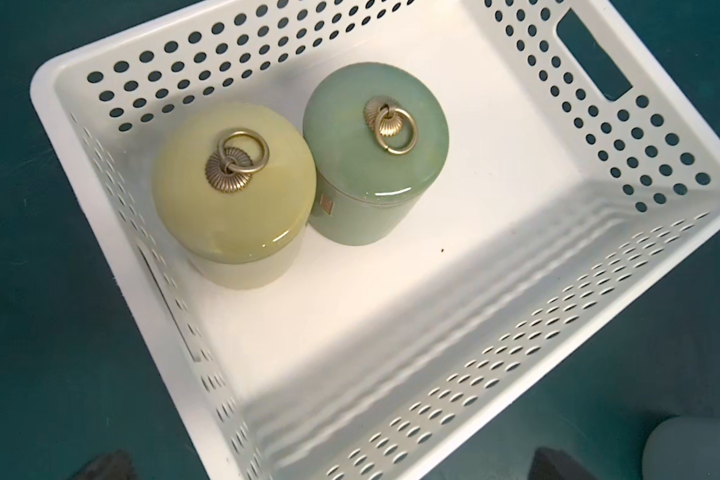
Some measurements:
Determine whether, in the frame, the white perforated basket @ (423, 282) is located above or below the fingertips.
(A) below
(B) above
(B)
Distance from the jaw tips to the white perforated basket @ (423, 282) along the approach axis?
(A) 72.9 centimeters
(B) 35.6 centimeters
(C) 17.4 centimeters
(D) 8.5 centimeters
(C)
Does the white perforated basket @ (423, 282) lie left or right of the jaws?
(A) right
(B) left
(A)
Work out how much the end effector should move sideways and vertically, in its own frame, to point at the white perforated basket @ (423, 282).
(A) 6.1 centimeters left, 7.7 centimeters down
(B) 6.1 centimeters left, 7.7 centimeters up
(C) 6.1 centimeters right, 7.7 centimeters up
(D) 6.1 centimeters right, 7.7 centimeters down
(D)
